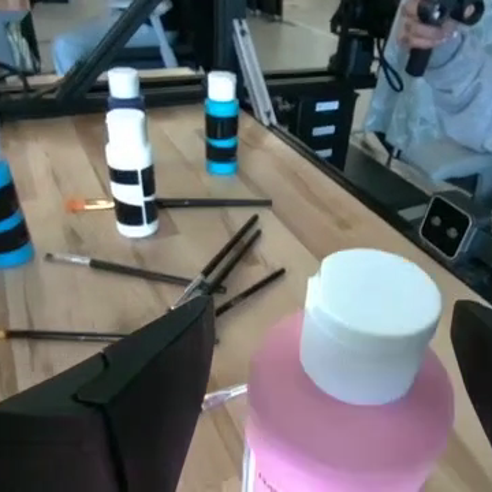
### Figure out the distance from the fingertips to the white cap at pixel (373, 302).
Close to 1.0in.

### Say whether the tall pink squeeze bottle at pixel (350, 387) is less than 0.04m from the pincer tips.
yes

